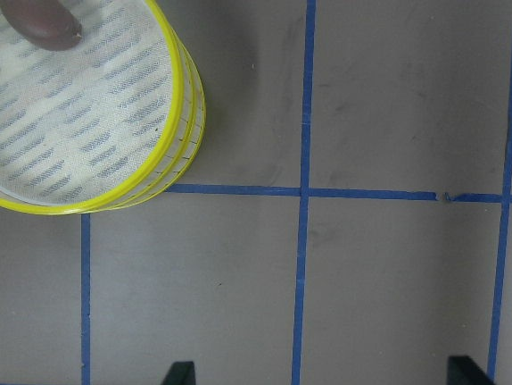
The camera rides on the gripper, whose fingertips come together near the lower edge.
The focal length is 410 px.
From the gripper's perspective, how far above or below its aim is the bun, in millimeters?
up 196

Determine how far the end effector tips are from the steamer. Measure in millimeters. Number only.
267

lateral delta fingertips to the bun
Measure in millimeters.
left 210

